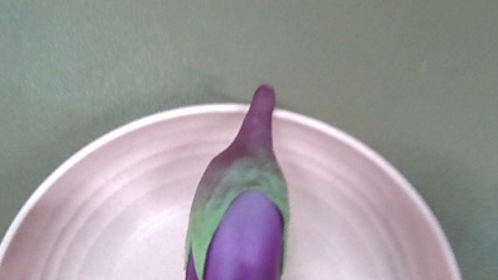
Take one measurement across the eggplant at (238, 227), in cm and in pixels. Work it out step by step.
Physical size ≈ 3.4 cm
Endpoints: (189, 222), (284, 233)
Size in pixels = sqrt((284 - 189)^2 + (233 - 222)^2) = 96 px
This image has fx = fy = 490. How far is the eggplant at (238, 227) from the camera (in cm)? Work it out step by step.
Distance = focal length * physical size / size in pixels = 490 * 3.4 / 96 = 17.4 cm
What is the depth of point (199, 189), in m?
0.180
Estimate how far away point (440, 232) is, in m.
0.199
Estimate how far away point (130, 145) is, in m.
0.195
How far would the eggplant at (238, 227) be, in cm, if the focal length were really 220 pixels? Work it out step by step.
Distance = focal length * physical size / size in pixels = 220 * 3.4 / 96 = 7.8 cm
